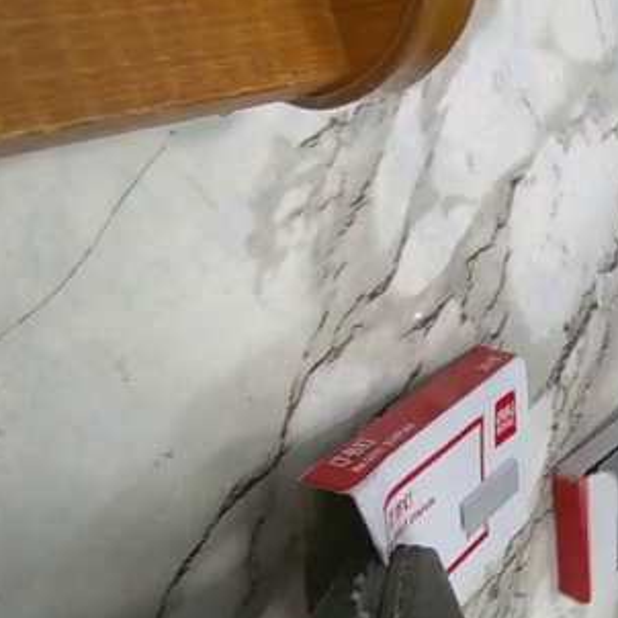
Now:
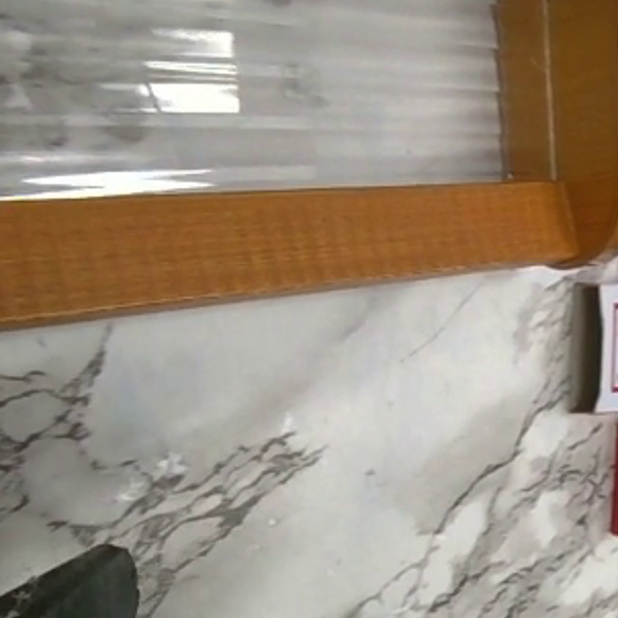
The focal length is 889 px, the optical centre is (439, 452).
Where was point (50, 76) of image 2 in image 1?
out of view
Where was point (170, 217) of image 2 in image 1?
out of view
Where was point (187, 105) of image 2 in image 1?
out of view
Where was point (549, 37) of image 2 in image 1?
out of view
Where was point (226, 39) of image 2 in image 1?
out of view
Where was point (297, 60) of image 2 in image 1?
out of view
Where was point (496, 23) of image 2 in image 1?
out of view
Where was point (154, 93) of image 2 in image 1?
out of view
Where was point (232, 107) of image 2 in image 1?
out of view
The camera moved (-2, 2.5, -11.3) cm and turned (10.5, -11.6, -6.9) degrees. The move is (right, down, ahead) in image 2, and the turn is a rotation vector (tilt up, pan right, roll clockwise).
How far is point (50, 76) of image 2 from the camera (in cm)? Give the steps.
Same point in image 1: out of view, so can't triangulate
Depth by eye ≈ 16.2 cm
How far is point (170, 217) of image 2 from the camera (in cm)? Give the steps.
Same point in image 1: out of view, so can't triangulate
Depth by eye ≈ 15.8 cm
